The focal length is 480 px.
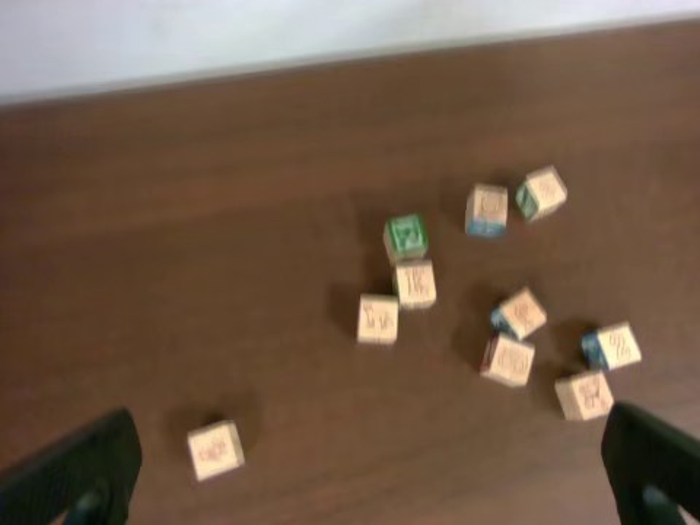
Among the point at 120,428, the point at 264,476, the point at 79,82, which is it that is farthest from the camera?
the point at 79,82

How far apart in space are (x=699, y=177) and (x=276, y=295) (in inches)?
17.10

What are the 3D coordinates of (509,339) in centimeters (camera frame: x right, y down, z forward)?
(12.8, 6.1, 37.2)

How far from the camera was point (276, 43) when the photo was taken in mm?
454

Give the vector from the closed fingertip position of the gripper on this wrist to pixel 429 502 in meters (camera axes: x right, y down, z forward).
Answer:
(0.057, 0.151, 0.264)

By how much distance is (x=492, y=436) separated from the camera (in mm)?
376

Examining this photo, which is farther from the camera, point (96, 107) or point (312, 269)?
point (96, 107)

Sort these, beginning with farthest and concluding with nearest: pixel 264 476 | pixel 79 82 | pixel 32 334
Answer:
pixel 79 82, pixel 32 334, pixel 264 476

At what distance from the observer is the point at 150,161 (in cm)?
44.6

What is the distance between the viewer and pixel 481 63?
494mm

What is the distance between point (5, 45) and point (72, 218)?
0.147 m

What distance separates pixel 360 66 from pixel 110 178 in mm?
265

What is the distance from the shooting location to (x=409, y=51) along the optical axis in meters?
0.496

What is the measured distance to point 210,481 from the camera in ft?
1.186

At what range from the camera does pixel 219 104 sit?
0.468m

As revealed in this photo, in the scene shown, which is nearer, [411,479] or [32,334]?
[411,479]

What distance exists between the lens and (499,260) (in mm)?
423

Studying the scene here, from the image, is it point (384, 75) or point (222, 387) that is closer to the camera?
point (222, 387)

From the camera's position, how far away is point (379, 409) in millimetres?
381

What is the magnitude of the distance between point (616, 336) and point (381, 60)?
34.8 centimetres

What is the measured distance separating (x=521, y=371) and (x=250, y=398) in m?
0.215

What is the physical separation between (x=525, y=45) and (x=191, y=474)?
0.523 metres

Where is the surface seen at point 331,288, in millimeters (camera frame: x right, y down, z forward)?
(-15, 22, 412)

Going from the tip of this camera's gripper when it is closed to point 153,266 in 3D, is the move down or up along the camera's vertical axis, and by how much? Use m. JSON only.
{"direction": "up", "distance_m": 0.031}

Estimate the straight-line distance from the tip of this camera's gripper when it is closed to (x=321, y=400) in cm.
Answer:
29.8

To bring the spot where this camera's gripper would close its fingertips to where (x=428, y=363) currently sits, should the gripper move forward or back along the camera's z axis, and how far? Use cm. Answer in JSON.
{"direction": "forward", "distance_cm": 29.8}

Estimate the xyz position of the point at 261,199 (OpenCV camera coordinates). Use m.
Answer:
(-0.080, -0.058, 0.437)
